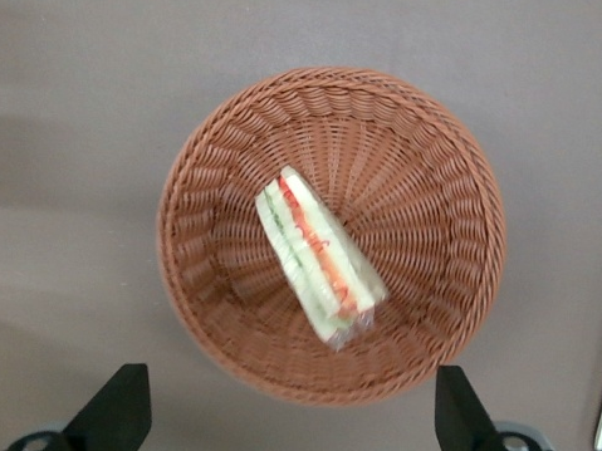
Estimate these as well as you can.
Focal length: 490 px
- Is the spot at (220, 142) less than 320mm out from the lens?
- no
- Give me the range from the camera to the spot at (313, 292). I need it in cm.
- The camera is 36.4cm from the spot at (313, 292).
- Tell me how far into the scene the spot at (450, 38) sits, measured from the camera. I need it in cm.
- Looks like 42.0cm.
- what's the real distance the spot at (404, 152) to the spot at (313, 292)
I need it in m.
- Somewhere around 0.160m.
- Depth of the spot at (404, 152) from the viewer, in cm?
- It's about 43.6cm away.
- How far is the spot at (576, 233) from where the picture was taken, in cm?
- Around 44.4cm.
